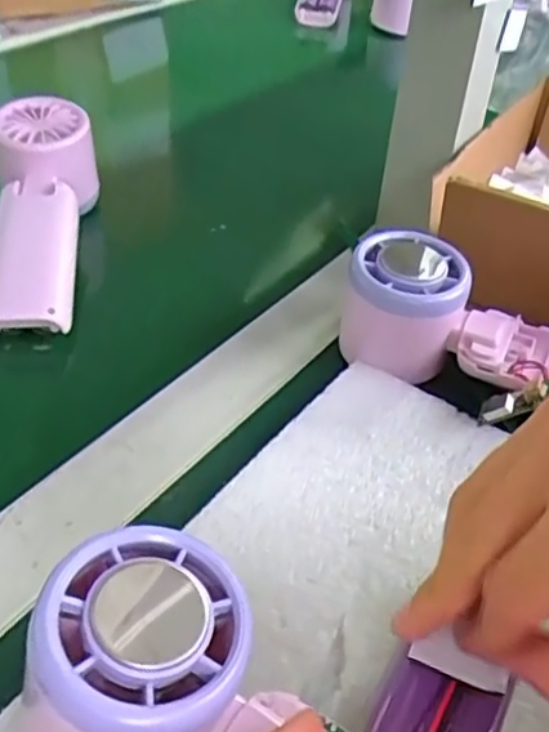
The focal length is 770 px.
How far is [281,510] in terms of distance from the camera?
297 millimetres

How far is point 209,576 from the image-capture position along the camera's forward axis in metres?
0.215

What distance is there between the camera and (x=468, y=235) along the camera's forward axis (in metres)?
0.388

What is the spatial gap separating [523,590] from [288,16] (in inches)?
29.35

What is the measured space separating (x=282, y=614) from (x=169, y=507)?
69 millimetres

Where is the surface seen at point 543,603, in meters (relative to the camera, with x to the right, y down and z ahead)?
(0.069, 0.061, 0.195)

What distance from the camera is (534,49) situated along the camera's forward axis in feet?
1.688

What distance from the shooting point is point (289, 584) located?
0.275 m

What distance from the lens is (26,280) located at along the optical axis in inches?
15.12

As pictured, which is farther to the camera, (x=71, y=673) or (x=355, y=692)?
(x=355, y=692)

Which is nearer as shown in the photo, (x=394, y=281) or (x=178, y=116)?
(x=394, y=281)

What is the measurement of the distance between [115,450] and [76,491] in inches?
1.05

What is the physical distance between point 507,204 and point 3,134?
0.915ft

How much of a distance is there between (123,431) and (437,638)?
0.532ft

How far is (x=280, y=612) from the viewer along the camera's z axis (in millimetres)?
267

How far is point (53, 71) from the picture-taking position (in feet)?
2.379

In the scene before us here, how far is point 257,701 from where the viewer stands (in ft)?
0.709

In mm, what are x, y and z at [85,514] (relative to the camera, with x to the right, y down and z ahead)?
(-73, 58, 303)

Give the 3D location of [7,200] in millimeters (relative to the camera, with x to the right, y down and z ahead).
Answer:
(-146, -90, 422)

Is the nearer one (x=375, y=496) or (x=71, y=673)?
(x=71, y=673)

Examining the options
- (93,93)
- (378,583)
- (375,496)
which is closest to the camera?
(378,583)

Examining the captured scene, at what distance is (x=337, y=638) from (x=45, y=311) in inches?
8.17

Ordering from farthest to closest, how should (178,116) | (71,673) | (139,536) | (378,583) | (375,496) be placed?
(178,116)
(375,496)
(378,583)
(139,536)
(71,673)
